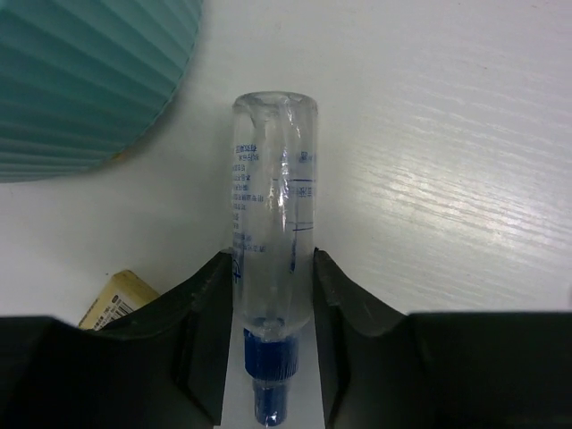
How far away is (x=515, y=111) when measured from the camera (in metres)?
0.140

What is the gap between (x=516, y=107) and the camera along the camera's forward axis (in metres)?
0.139

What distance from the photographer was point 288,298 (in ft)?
0.429

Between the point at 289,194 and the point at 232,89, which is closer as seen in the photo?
the point at 289,194

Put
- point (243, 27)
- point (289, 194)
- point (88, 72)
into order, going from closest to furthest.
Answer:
point (88, 72) < point (289, 194) < point (243, 27)

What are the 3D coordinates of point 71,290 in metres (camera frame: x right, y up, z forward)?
(-0.103, -0.036, 0.164)

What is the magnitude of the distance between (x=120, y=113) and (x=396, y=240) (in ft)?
0.373

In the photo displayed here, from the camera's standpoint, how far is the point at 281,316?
131mm

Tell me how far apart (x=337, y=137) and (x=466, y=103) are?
0.177ft

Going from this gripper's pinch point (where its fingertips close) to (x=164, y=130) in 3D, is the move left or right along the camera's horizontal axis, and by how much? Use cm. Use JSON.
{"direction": "left", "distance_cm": 4.9}

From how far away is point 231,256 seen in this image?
5.38 inches

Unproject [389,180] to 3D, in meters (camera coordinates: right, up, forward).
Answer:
(0.042, 0.014, 0.146)

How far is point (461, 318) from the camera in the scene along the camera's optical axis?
0.033 m

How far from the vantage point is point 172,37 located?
110 millimetres

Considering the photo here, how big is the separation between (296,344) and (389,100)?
0.349ft

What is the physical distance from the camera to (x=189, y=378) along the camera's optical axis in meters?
0.077

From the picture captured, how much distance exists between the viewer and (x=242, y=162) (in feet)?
0.415

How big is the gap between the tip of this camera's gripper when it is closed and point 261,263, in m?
0.022

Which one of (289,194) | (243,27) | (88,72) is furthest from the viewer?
(243,27)

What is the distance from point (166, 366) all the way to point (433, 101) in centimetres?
13.6

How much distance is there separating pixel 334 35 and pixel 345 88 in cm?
2.3

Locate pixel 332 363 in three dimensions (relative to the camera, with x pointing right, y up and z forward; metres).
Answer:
(0.010, -0.035, 0.083)

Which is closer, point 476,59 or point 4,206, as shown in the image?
point 476,59

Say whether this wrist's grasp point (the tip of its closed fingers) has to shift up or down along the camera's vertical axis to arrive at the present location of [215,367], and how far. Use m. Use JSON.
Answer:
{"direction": "down", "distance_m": 0.027}

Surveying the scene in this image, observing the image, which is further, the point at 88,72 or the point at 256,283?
the point at 256,283

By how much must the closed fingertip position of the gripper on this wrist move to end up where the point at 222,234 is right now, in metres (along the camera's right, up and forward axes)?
(-0.023, 0.010, 0.006)

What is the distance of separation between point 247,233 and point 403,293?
72 millimetres
